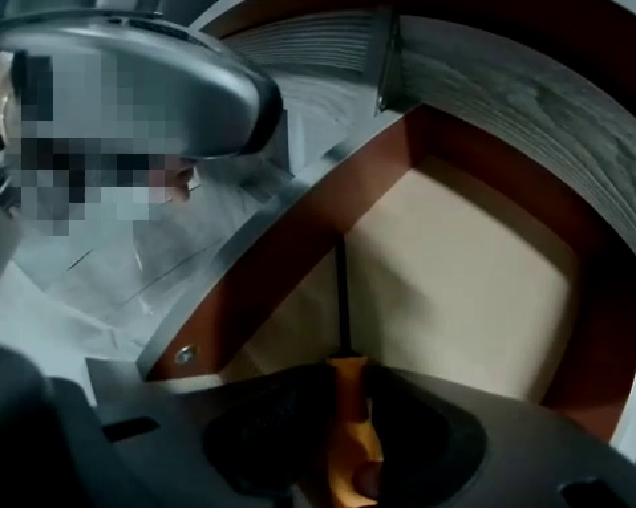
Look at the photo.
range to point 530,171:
87 millimeters
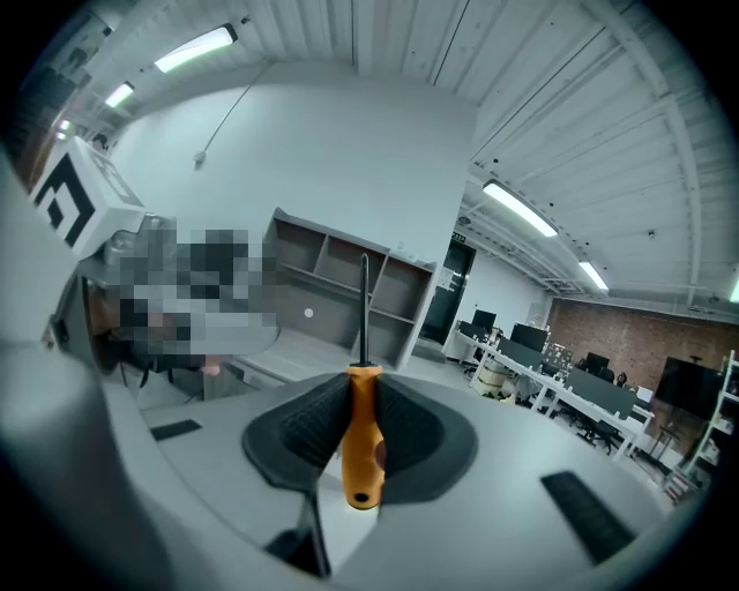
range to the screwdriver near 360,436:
103 millimeters
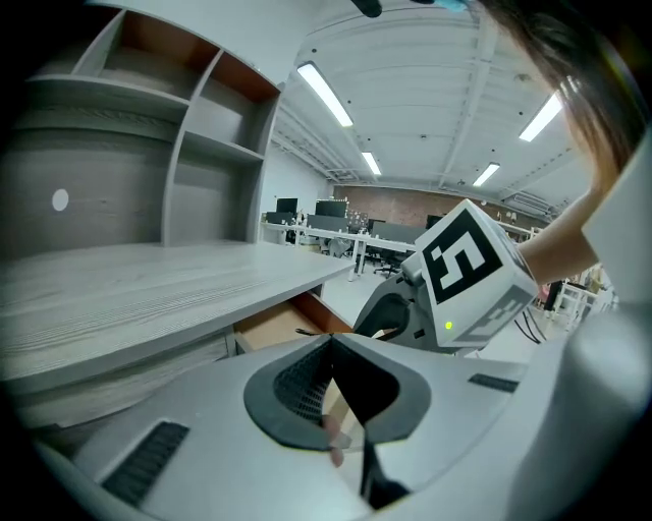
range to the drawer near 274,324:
279 millimeters
